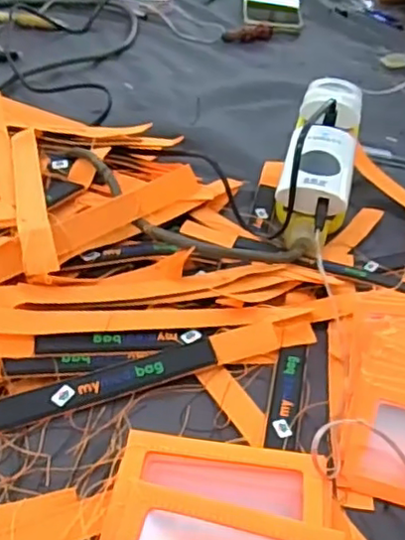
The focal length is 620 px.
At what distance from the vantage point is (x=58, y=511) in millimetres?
304

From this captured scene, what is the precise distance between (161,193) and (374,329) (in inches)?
7.24

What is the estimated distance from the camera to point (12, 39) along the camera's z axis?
785 millimetres

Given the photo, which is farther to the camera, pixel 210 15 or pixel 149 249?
pixel 210 15

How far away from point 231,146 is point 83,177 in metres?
0.170

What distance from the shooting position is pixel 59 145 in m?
0.552

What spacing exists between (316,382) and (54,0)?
2.287 ft

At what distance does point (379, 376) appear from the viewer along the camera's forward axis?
1.162 ft

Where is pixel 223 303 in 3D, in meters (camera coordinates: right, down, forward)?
(0.015, 0.023, 0.424)

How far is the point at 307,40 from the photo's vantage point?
85.0 cm

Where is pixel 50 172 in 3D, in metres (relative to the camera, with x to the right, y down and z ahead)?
(-0.122, -0.076, 0.524)

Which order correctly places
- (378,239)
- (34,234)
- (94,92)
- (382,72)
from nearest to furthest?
(34,234), (378,239), (94,92), (382,72)

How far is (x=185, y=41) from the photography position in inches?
32.31

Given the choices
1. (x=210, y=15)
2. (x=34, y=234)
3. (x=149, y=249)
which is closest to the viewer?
(x=34, y=234)

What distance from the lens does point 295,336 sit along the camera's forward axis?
1.352 ft

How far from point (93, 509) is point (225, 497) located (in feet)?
0.219

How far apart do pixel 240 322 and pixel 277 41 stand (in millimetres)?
545

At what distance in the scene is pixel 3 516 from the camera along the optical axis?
1.001 feet

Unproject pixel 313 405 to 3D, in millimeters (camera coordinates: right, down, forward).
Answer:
(68, 83, 373)

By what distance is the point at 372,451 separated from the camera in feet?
1.102

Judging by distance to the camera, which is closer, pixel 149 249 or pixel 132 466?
pixel 132 466

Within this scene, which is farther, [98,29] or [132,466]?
[98,29]

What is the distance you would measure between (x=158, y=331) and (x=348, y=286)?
0.150m
